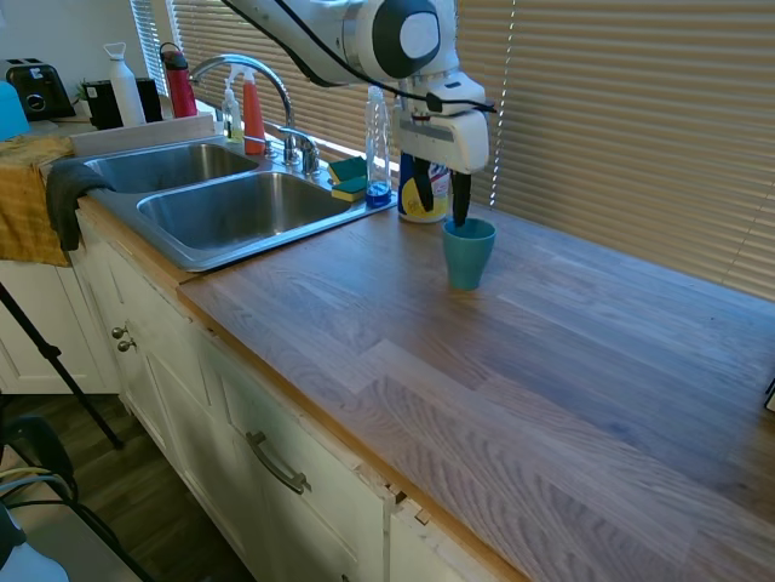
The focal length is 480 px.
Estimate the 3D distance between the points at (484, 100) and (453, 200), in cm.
14.7
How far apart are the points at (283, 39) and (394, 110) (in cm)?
21.9
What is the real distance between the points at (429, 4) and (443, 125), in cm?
14.3
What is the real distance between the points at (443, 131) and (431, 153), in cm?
4.8
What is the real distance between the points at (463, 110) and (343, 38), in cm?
17.0
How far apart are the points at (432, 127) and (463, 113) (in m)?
0.069
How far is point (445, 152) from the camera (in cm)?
65.3
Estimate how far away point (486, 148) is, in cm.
61.8
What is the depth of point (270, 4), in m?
0.519
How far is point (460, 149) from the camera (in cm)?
61.4
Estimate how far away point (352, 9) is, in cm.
52.5
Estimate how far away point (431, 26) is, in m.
0.543
